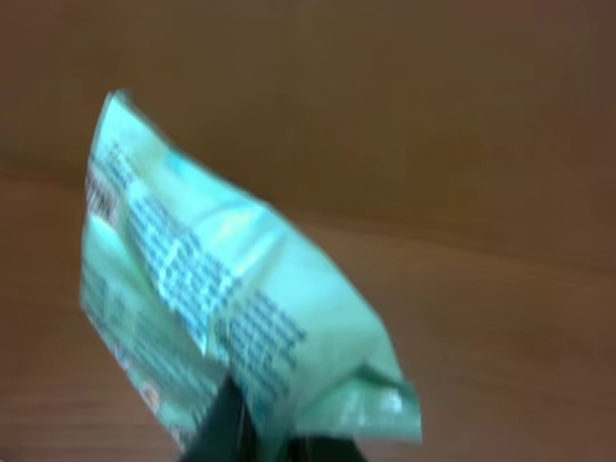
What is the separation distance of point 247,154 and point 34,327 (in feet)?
0.977

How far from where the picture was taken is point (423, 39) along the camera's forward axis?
0.347 m

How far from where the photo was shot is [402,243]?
1.853 ft

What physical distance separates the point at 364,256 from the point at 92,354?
0.331 meters

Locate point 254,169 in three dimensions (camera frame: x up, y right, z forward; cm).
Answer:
(6.9, -6.0, 48.2)

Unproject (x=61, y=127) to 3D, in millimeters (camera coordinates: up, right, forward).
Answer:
(113, -269, 455)

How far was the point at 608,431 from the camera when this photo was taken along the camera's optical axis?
0.463 metres

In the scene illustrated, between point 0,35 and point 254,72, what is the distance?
232mm

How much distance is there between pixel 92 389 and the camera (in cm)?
42.0

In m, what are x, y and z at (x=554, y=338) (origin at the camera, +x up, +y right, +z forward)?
(-0.123, 0.279, 0.517)

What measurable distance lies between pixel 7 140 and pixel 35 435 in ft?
1.076

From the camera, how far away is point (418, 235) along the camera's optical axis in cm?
55.4

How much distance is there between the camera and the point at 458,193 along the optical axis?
1.601 feet

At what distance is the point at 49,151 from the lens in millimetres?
491

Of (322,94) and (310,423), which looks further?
(322,94)

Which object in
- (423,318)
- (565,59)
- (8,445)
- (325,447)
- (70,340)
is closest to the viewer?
(325,447)

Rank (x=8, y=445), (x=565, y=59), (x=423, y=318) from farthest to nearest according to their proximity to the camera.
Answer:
(x=423, y=318), (x=8, y=445), (x=565, y=59)

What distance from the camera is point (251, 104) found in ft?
1.355

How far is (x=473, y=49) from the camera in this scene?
35.2cm

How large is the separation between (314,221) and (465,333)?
216 millimetres

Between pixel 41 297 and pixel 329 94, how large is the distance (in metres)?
0.383

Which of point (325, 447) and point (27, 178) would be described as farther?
point (27, 178)
